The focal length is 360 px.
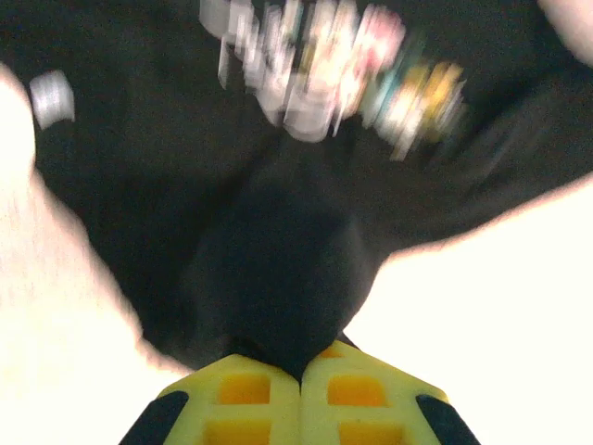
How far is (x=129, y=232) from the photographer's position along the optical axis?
0.27 m

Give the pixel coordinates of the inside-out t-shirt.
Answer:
(279, 268)

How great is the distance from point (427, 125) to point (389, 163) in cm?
6.2

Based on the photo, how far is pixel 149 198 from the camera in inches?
10.78

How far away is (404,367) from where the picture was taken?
0.927 ft

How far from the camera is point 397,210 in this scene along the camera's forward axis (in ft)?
1.05

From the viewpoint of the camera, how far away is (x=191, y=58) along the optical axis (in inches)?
12.88

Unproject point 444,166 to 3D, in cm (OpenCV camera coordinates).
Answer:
(13.8, -5.2, 33.5)

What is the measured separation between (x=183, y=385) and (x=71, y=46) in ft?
1.15

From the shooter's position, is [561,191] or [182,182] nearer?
[182,182]

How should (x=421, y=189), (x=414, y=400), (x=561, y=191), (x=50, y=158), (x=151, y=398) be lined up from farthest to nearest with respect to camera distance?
(x=561, y=191), (x=421, y=189), (x=50, y=158), (x=151, y=398), (x=414, y=400)

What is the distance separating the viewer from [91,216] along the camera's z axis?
10.53 inches

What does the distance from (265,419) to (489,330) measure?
0.31 meters

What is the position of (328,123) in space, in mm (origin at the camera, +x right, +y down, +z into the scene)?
(30, -91, 333)

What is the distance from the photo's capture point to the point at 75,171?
274 mm

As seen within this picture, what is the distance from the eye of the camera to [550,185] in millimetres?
356

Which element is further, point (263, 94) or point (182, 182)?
point (263, 94)

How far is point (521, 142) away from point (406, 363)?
0.795 ft
